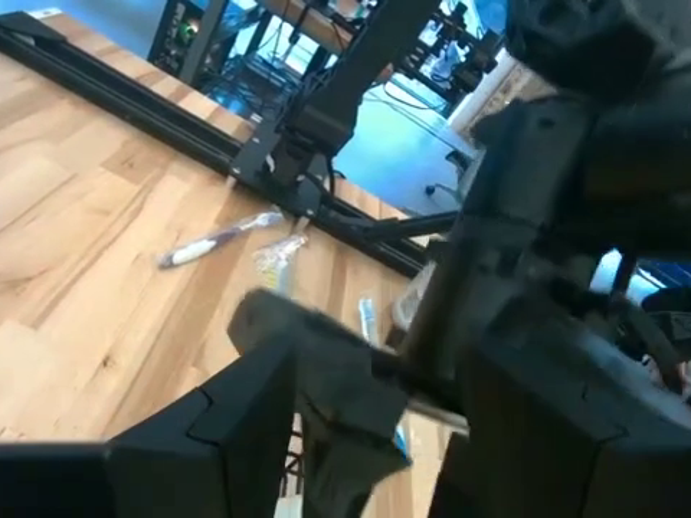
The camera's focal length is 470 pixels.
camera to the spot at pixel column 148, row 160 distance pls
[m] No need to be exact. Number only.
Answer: 0.55
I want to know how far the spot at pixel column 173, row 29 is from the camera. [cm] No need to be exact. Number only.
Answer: 224
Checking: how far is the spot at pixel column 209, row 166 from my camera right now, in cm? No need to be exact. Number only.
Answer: 60
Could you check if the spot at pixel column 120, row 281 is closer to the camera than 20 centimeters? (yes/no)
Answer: no
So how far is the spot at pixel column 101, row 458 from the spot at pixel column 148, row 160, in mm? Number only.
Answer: 570
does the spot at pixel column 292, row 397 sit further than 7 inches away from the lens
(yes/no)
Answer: no
